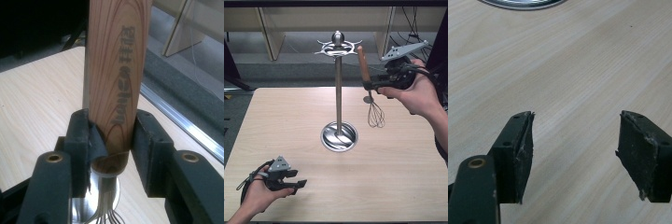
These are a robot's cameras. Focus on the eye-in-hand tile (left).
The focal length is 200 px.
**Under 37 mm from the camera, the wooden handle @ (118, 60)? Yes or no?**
No

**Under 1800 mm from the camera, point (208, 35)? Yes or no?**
Yes

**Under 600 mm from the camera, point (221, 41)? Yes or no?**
No

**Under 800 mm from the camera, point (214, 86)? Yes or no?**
No

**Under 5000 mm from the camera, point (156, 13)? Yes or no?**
Yes

